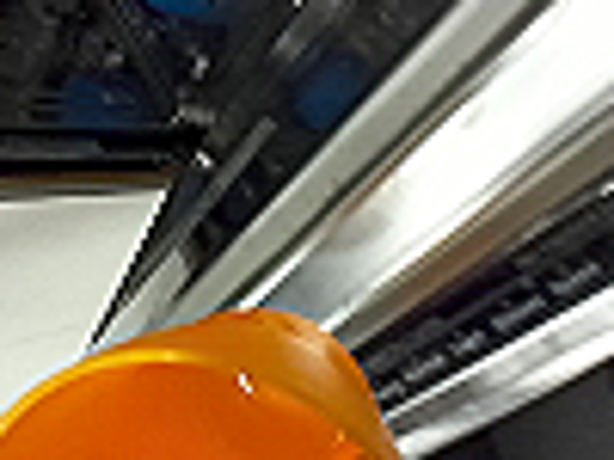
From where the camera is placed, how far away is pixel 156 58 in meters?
0.899

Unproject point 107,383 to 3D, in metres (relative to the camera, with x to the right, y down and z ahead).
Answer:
(-0.045, 0.035, 0.123)

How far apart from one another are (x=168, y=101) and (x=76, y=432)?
805 mm

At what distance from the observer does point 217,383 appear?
150mm

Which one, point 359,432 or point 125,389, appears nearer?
point 359,432

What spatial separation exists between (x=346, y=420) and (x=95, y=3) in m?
0.992

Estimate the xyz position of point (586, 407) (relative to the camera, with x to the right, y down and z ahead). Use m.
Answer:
(0.244, 0.156, 0.487)

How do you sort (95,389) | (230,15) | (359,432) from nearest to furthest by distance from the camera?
(359,432)
(95,389)
(230,15)

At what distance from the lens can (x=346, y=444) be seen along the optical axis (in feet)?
0.346

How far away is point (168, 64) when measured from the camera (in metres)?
0.905

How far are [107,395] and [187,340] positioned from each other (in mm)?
31

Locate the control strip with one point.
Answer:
(580, 279)

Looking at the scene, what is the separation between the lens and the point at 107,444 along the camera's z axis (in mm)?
131

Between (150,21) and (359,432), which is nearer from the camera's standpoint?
(359,432)

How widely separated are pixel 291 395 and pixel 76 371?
0.045m

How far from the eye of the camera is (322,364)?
0.125 metres

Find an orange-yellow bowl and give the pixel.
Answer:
(187, 432)

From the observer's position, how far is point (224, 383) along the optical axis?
14.8cm

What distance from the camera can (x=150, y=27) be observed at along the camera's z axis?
3.030 ft
